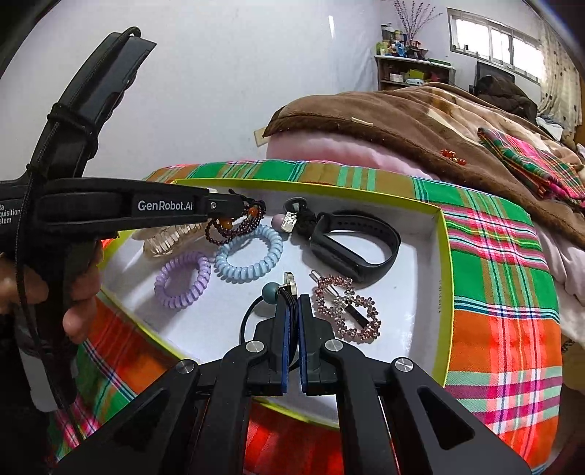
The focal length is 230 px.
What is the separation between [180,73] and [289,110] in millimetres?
649

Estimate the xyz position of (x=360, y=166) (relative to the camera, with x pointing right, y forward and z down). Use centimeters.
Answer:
(11.1, 33.1, -12.6)

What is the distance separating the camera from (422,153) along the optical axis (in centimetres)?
28.8

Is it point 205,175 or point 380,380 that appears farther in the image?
point 205,175

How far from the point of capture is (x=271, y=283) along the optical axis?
0.430ft

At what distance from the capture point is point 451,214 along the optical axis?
0.574 feet

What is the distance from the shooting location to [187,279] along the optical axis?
168 mm

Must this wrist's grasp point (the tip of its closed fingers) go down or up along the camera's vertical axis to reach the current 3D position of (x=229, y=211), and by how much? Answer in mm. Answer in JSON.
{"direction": "up", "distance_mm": 61}

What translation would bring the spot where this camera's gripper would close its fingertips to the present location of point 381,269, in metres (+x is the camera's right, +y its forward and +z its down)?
(0.056, 0.006, -0.021)

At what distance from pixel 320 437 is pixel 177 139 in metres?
1.019

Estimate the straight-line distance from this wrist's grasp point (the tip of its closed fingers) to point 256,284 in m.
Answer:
0.039

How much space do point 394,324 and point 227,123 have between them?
1078 mm

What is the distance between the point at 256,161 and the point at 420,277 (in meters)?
0.249

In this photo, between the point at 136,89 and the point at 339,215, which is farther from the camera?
the point at 136,89

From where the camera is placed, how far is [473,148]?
0.331 metres

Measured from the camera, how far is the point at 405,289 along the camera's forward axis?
0.442 feet

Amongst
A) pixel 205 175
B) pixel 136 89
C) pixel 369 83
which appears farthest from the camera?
pixel 369 83

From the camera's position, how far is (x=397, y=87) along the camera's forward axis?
5.169ft

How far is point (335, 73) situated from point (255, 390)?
1.754m

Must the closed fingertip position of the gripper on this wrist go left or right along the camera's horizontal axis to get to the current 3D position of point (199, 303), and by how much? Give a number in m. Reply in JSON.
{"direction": "left", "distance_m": 0.068}

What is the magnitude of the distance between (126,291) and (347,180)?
0.827 feet

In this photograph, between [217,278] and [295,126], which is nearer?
[217,278]

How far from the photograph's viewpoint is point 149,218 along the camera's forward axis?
0.079 m

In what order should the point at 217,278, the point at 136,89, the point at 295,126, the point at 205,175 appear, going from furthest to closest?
1. the point at 136,89
2. the point at 295,126
3. the point at 205,175
4. the point at 217,278

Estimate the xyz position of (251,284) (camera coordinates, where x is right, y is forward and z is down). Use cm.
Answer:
(-2.8, 15.8, 2.8)

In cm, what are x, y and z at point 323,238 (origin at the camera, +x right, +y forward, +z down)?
(2.2, 15.2, -0.4)

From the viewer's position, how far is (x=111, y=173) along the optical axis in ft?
2.075
